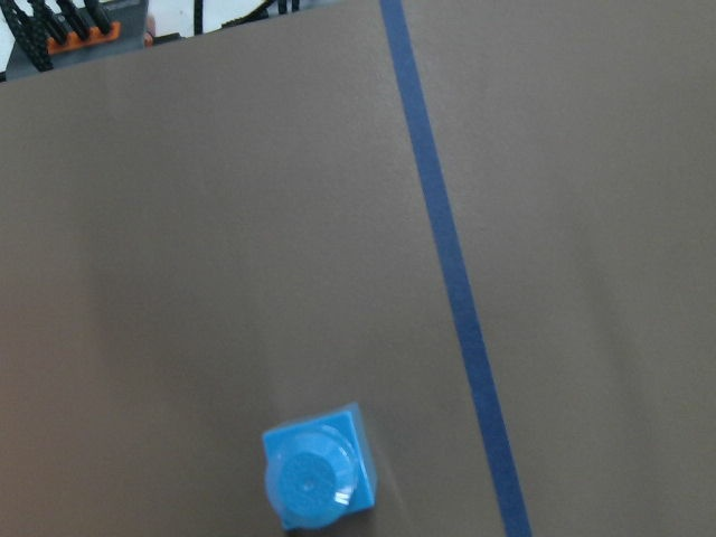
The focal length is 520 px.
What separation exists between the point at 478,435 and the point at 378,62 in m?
0.17

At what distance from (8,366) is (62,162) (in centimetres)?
9.4

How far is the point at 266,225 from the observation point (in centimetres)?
22.8

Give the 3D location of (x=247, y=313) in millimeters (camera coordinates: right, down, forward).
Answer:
(-48, 20, 221)

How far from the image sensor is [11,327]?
0.23m

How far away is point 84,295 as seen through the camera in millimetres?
227

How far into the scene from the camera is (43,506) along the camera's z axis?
21.1 cm

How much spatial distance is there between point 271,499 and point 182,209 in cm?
13.4

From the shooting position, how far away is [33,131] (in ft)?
0.80

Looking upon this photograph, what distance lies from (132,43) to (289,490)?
305 millimetres

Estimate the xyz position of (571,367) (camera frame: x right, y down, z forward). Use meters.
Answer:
(0.086, 0.041, 0.209)

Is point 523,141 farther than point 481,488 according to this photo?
Yes

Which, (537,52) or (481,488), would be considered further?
(537,52)

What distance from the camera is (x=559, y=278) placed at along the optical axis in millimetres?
216

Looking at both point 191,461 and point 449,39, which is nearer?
point 191,461

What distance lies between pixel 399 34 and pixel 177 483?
0.22 meters

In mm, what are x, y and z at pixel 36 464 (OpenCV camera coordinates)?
(-135, 83, 215)

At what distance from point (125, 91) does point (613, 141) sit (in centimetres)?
22.4

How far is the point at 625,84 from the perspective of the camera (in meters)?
0.23

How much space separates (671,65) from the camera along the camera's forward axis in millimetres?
231

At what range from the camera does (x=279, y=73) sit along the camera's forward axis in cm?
24.2
